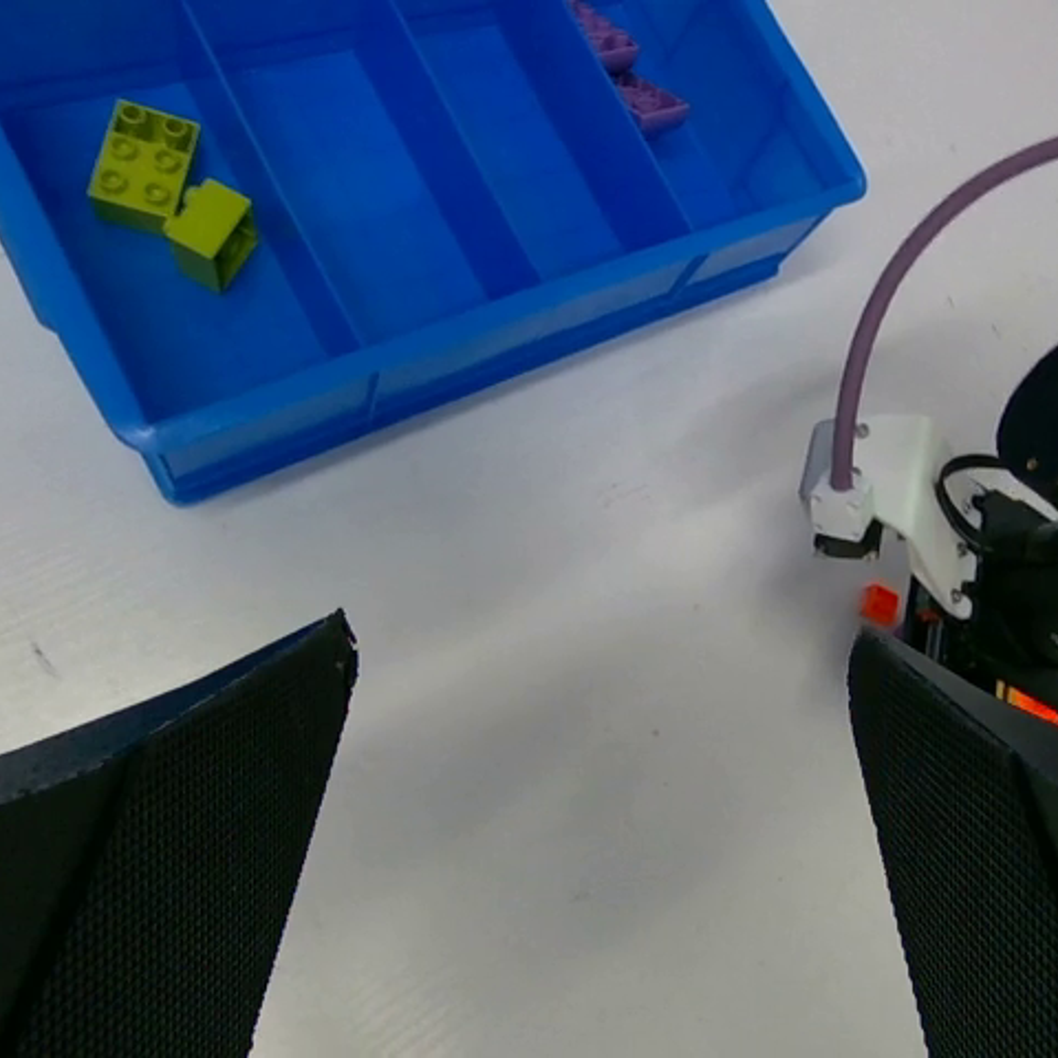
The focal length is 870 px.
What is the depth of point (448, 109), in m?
0.370
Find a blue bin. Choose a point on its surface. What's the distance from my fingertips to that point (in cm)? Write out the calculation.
Where the fingertips would meet: at (595, 637), depth ~ 14.9 cm
Blue bin: at (472, 219), depth ~ 39.5 cm
Ahead = object depth - fingertip depth = 39.5 - 14.9 = 24.6 cm
Right of the fingertips ~ -6.6 cm
Down from the fingertips ~ -16.2 cm
Total distance = sqrt(ahead**2 + right**2 + down**2) = sqrt(24.6**2 + (-6.6)**2 + (-16.2)**2) = 30.2 cm
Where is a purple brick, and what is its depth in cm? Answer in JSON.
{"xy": [660, 111], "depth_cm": 43.7}
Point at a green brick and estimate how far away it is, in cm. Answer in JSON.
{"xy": [150, 144], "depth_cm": 35.7}
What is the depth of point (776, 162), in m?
0.449
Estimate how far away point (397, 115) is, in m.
0.415
